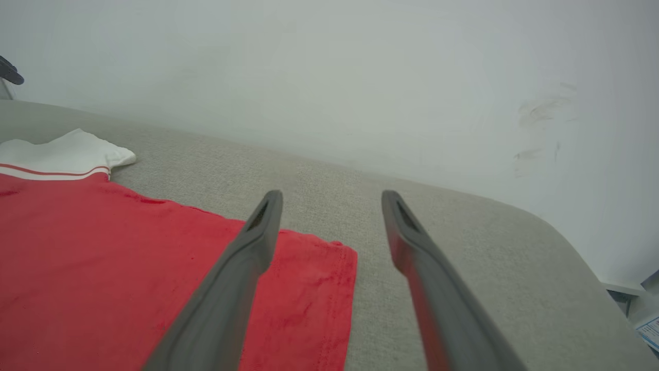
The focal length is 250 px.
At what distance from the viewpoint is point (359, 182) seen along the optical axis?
36.3 centimetres

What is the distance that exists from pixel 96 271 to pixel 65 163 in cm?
19.5

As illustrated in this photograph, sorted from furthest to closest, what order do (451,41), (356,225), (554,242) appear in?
1. (451,41)
2. (554,242)
3. (356,225)

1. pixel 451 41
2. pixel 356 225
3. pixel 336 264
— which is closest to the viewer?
pixel 336 264

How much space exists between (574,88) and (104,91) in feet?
3.430

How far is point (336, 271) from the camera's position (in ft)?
0.697

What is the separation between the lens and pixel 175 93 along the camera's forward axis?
0.591 m

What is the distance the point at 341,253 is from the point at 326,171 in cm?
17.1

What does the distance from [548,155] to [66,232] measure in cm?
75.3

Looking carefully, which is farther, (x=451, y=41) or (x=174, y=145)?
(x=451, y=41)

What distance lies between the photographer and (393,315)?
0.201 metres

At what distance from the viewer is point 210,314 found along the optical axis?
0.198 ft

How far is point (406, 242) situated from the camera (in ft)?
0.260

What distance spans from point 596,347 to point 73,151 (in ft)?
1.999

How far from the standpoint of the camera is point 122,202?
0.832ft

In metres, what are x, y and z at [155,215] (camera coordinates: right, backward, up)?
(-0.168, -0.244, -0.033)

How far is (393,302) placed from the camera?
21.0 cm

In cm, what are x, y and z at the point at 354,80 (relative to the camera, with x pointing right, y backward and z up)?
(5.3, -50.0, 20.1)

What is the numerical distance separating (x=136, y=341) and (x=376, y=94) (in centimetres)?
49.9

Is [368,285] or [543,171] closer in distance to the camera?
[368,285]

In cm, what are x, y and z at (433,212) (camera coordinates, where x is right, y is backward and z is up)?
(13.9, -32.9, -4.0)

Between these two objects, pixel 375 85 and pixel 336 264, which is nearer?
pixel 336 264

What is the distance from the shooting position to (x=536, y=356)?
0.190 m
